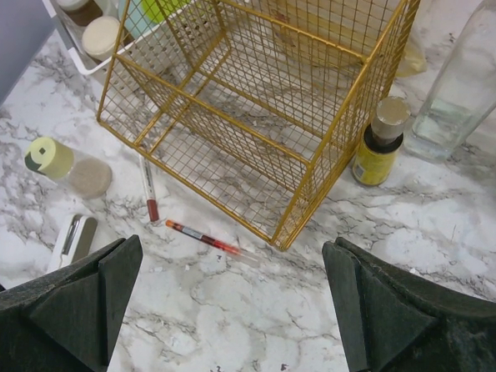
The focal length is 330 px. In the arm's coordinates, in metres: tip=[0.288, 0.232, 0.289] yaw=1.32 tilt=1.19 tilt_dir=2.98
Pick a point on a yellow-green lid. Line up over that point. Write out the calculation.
Yellow-green lid: pixel (51, 158)
Where the gripper would land: (290, 284)
Gap right in the picture ≈ -0.277 m
Gap up in the picture ≈ 0.149 m
Picture right, in the arm's axes = (cos(yaw), sin(yaw)) = (cos(1.32), sin(1.32)) = (0.248, 0.969)
Picture up, in the arm's axes = (-sin(yaw), cos(yaw)) = (-0.969, 0.248)
Move = gap right × picture right + gap up × picture up = -0.277 × (0.248, 0.969) + 0.149 × (-0.969, 0.248) = (-0.213, -0.231) m
Target = tip + move = (0.288, 0.232) + (-0.213, -0.231) = (0.075, 0.001) m
Length of the move = √((-0.213)² + (-0.231)²) = 0.314 m
Lined up already (within 0.02 m)? 0.314 ≥ 0.02, so no
